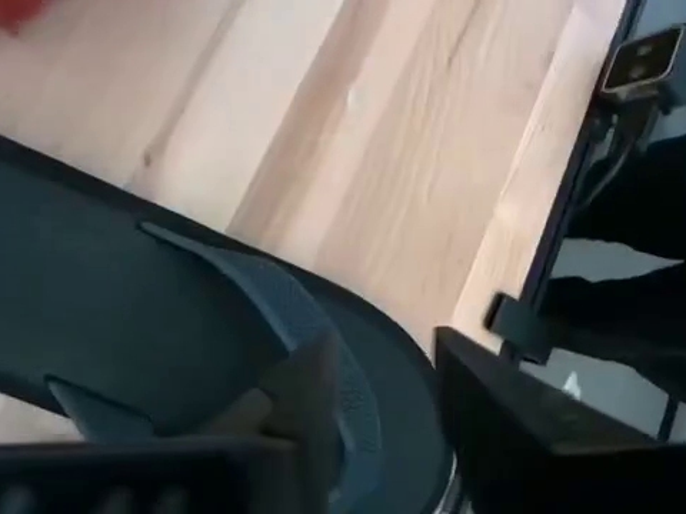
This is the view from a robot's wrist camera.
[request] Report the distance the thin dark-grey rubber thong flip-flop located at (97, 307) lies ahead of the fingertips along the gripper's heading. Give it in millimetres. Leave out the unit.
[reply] 74
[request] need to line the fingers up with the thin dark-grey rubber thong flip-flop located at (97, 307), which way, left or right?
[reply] left
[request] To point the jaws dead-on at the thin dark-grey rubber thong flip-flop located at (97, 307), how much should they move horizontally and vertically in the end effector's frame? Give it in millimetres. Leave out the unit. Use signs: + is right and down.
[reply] (-111, 27)
